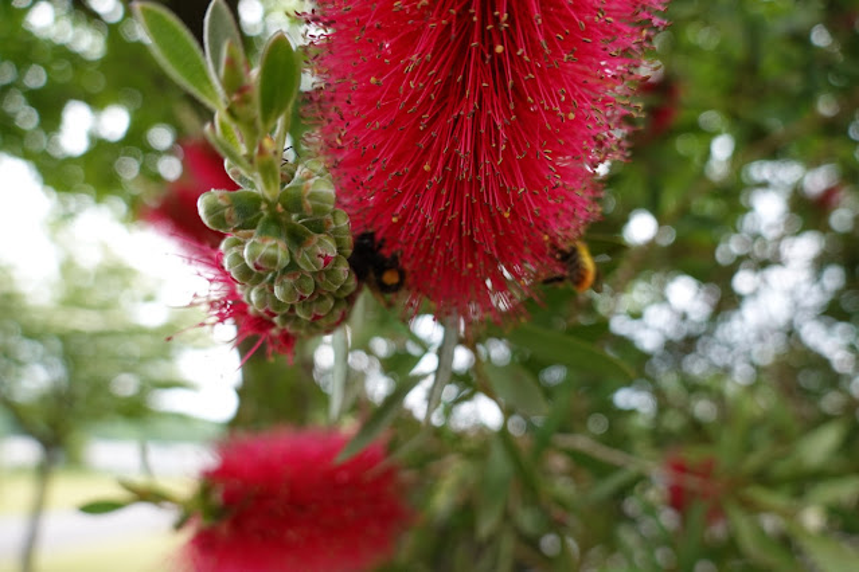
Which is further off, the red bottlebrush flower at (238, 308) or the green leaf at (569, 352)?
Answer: the green leaf
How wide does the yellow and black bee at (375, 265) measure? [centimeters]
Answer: 1.2 cm
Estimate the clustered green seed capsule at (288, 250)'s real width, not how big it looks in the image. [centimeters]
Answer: 2.9 cm
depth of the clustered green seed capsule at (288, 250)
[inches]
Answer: 7.3 in
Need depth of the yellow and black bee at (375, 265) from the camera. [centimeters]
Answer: 23.2 cm
